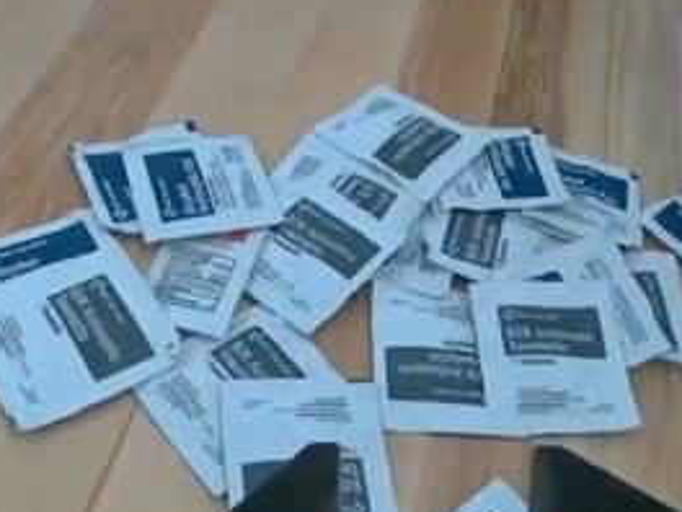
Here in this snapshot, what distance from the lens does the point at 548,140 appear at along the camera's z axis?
365 mm

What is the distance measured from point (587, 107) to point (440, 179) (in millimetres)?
96

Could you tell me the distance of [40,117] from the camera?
325 millimetres

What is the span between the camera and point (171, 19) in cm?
37.6

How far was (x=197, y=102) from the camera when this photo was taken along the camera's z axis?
34.5 cm

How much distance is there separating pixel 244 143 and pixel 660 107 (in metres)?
0.197

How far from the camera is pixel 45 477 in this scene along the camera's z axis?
0.767ft

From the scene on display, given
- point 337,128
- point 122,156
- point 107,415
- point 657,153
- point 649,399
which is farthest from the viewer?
point 657,153

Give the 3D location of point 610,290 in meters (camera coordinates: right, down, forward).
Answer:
(0.099, 0.013, 0.306)

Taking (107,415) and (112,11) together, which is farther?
(112,11)

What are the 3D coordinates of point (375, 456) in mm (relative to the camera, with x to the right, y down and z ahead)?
(11, 61, 253)

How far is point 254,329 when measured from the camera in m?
0.276

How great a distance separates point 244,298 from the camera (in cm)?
28.3

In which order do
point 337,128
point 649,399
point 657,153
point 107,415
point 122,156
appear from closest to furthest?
point 107,415
point 649,399
point 122,156
point 337,128
point 657,153

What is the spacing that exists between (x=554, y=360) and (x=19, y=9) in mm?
261

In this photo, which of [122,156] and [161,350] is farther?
[122,156]

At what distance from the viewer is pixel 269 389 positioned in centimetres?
26.2

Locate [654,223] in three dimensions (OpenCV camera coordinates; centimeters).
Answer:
(12.7, -1.3, 33.9)

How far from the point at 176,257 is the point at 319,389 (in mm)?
68

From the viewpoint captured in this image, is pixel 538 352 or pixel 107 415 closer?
pixel 107 415

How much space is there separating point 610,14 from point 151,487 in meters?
0.335

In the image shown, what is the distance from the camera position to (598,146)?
368 mm

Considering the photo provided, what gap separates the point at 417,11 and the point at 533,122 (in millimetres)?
84
